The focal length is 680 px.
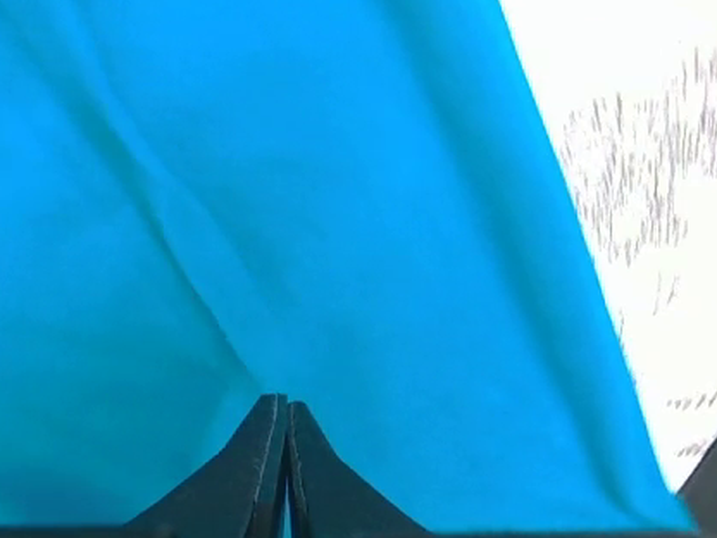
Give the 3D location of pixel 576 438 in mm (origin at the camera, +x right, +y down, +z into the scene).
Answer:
(70, 55, 223)

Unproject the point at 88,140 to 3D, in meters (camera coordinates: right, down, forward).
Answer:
(-0.063, -0.030, 0.155)

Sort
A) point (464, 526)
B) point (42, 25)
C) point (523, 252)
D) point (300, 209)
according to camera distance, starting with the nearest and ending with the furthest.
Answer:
1. point (42, 25)
2. point (300, 209)
3. point (523, 252)
4. point (464, 526)

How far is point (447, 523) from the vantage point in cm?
21.7

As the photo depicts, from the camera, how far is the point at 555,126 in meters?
0.193

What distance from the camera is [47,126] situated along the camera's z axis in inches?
5.94

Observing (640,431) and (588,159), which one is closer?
(588,159)

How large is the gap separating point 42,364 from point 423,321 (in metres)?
0.104

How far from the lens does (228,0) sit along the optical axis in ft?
0.515

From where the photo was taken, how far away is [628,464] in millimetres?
227

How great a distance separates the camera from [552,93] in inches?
7.49

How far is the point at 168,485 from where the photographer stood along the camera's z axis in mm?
186

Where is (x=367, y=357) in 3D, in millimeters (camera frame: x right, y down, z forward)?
(2, 25, 193)

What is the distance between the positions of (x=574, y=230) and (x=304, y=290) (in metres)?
0.079

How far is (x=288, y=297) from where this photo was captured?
0.181 meters

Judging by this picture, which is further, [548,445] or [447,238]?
[548,445]

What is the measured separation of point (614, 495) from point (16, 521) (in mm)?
191

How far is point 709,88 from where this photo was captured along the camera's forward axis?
204 millimetres

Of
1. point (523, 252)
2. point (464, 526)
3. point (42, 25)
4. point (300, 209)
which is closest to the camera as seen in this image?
point (42, 25)

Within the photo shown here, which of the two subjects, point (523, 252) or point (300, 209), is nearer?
point (300, 209)

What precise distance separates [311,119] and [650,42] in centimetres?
9.6

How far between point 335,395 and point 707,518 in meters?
0.155

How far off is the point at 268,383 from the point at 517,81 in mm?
103
